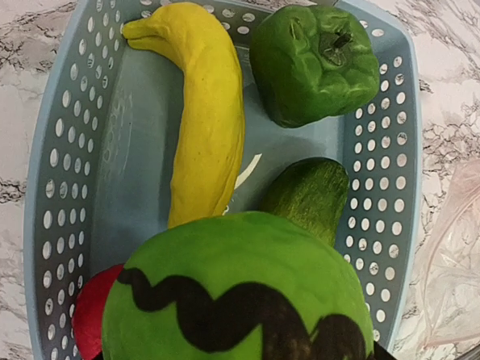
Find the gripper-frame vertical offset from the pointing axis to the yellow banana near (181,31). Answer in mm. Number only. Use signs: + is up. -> 118
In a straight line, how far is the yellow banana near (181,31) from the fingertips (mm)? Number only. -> 157
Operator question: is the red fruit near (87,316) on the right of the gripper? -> no
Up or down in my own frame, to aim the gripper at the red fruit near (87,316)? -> down
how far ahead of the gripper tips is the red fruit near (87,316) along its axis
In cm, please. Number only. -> 2.3
